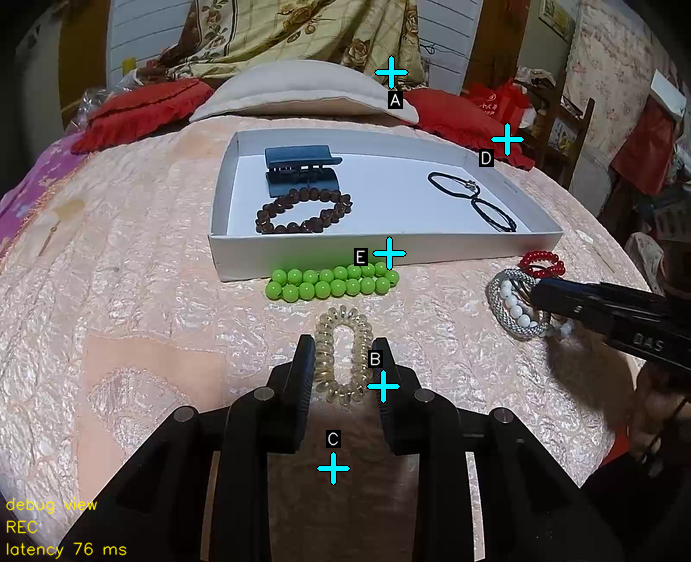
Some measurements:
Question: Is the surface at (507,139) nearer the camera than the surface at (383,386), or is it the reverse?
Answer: the surface at (383,386)

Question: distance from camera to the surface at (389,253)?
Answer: 6.4 inches

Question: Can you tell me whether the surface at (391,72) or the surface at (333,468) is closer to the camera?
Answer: the surface at (333,468)

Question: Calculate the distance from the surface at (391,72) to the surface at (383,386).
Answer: 47.6 inches

